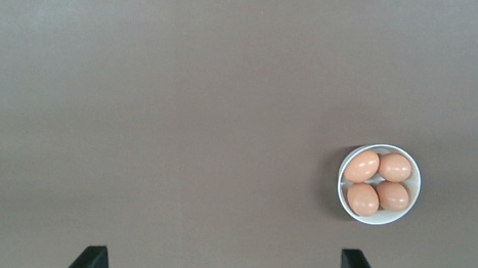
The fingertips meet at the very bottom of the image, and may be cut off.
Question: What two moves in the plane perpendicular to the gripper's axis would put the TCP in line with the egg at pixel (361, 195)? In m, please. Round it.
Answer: 0.17 m to the right; 0.10 m down

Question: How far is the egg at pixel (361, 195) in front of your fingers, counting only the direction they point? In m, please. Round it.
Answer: About 0.39 m

